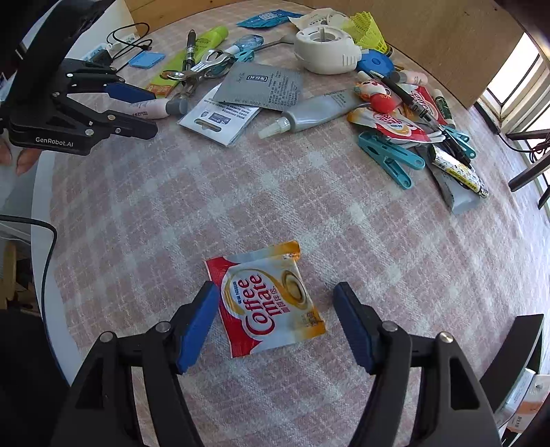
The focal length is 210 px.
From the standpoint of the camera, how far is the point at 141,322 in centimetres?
11.4

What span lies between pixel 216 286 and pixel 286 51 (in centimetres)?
25.8

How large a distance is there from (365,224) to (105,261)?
195 millimetres

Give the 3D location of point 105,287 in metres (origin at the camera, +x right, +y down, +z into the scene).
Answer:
(-0.131, 0.045, 0.119)

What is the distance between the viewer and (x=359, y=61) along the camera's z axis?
0.162 m

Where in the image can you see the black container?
[523, 347]

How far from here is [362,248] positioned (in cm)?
12.6

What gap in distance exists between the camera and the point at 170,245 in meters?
0.128

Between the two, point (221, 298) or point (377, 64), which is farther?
point (377, 64)

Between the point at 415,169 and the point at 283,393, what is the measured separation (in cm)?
17.6

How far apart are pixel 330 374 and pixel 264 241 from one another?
0.095m

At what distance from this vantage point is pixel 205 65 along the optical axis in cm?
15.1

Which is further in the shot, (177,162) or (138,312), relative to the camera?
(177,162)

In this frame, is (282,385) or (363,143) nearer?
(282,385)

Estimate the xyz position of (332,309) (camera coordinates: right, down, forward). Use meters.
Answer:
(0.034, 0.048, 0.116)

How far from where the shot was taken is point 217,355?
10.9cm

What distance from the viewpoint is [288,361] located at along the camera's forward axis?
4.25 inches

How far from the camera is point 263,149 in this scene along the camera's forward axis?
0.145m
